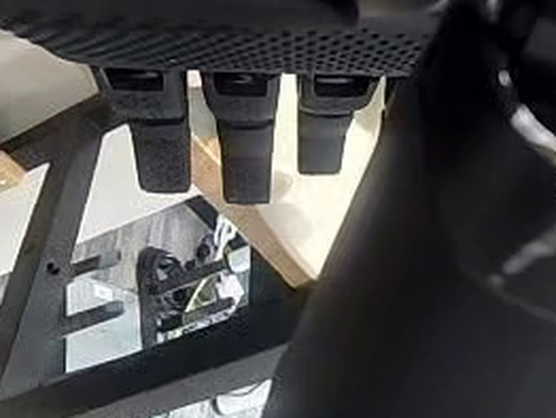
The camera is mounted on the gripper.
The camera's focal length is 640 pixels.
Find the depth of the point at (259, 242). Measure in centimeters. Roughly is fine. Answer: About 24 centimeters from the camera.
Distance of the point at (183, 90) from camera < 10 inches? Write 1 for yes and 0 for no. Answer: 1
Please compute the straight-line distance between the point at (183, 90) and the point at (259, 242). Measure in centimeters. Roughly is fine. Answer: ~12 centimeters
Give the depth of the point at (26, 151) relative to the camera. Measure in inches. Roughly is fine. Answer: Roughly 20 inches from the viewpoint.
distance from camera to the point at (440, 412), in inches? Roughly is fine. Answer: Depth: 2 inches.
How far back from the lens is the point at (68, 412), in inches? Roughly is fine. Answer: It's roughly 12 inches from the lens.
